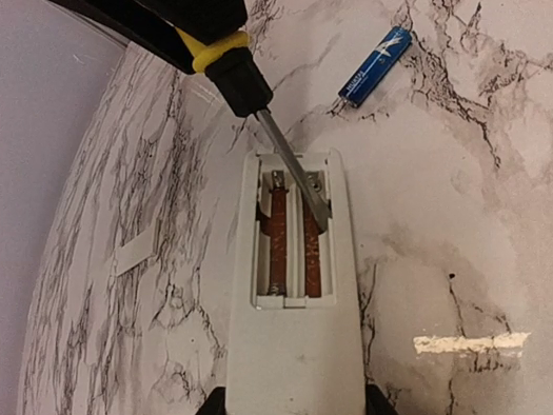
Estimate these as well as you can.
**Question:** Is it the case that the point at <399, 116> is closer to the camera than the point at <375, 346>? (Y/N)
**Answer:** N

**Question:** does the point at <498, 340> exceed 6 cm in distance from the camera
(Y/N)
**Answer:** Y

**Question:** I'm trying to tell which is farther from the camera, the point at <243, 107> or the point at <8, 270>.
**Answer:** the point at <8, 270>

